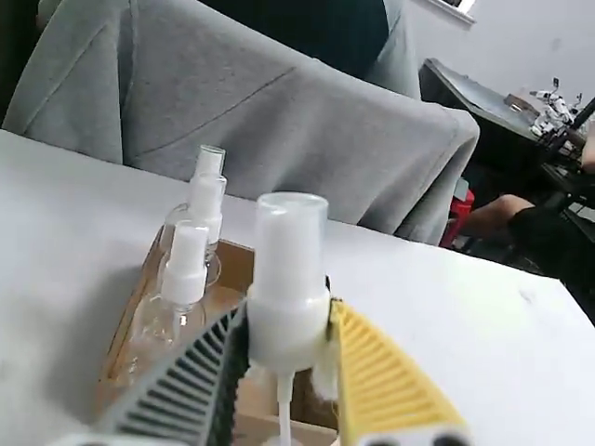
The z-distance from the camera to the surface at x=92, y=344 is 306 mm.
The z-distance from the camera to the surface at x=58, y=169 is 433 mm.
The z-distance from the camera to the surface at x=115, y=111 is 439 mm.
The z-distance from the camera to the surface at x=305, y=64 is 416 mm.
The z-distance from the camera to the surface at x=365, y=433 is 79 mm.
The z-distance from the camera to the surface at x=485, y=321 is 501 mm.
